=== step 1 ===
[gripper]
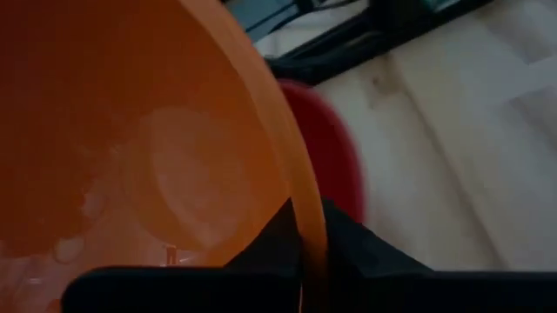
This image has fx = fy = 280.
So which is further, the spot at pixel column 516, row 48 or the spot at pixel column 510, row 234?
the spot at pixel column 516, row 48

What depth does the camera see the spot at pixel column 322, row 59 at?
roughly 368 millimetres

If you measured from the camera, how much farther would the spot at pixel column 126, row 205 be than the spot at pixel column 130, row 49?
roughly 29 millimetres

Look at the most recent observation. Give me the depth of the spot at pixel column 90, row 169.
roughly 147 millimetres

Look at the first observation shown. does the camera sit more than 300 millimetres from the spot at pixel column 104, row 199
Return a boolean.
false

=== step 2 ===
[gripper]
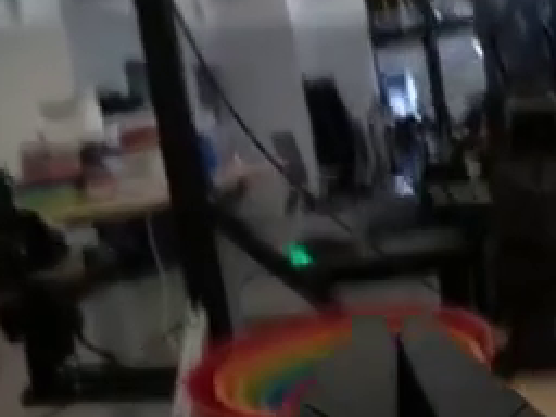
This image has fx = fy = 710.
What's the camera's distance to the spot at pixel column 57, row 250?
roughly 934 millimetres

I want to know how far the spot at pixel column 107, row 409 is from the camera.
roughly 901 millimetres

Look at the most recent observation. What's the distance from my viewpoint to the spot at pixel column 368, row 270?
roughly 1209 millimetres

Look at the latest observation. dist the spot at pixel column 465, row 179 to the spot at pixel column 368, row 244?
roughly 630 millimetres

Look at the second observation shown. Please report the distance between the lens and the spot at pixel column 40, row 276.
roughly 919 millimetres

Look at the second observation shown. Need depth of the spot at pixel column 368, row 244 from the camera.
roughly 1257 millimetres

